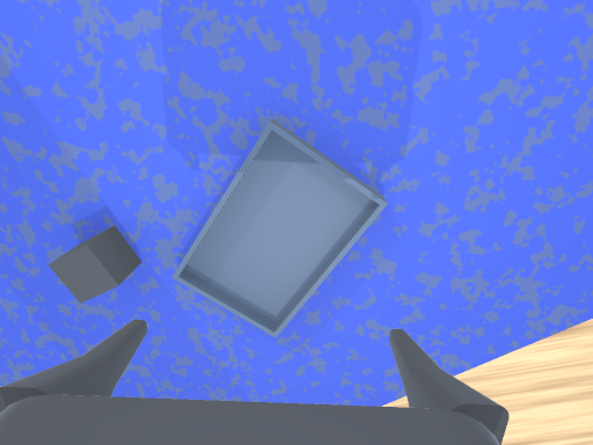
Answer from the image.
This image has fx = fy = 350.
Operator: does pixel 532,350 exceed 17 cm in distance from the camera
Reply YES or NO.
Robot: YES.
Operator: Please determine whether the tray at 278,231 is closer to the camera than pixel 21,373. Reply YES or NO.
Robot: YES.
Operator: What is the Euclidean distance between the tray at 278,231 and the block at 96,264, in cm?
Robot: 11.2
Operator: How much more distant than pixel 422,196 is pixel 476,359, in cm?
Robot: 4.4
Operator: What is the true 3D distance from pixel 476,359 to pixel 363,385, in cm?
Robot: 8.7
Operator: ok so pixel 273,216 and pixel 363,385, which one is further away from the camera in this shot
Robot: pixel 363,385
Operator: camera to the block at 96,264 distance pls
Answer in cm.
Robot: 20.9
